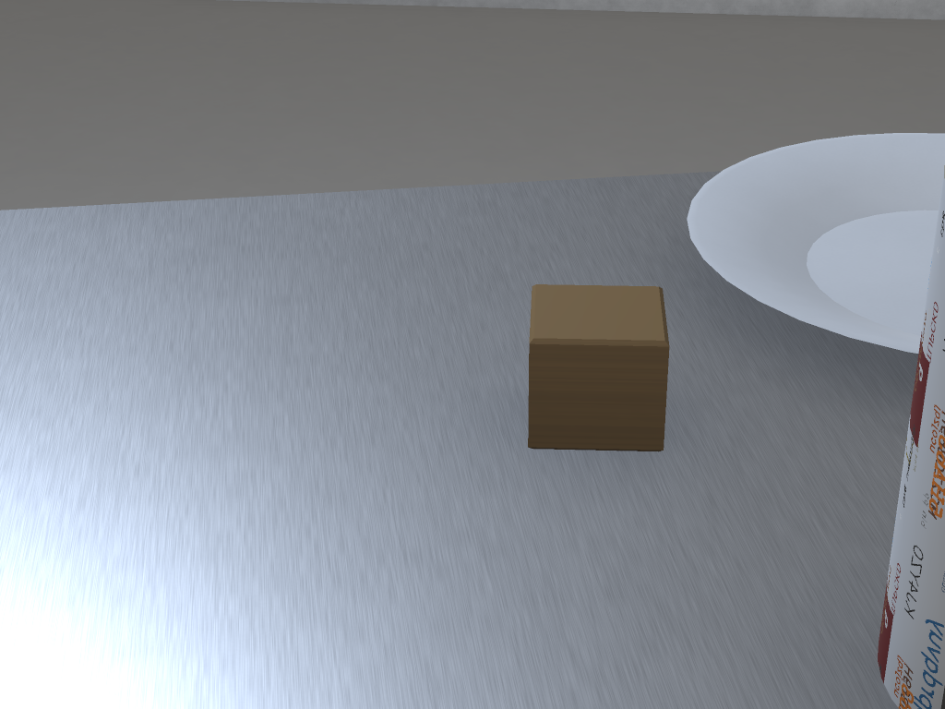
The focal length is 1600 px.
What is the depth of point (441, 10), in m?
3.894
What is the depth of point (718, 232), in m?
0.555
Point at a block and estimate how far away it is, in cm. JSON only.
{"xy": [597, 367], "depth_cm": 44.5}
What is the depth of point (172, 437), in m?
0.467
